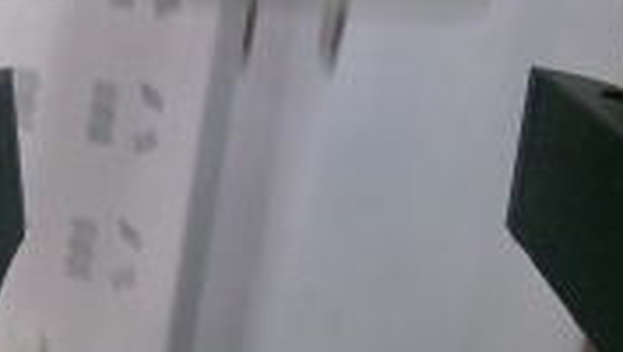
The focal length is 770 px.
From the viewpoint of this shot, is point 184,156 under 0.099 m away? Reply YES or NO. NO
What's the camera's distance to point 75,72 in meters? roughly 0.22 m
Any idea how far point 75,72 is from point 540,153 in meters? roughly 0.15 m
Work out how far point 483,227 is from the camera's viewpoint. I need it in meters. roughly 0.26 m
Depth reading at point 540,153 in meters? roughly 0.12 m
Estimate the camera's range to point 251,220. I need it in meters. roughly 0.26 m
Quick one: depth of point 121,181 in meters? roughly 0.23 m
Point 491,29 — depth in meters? roughly 0.26 m
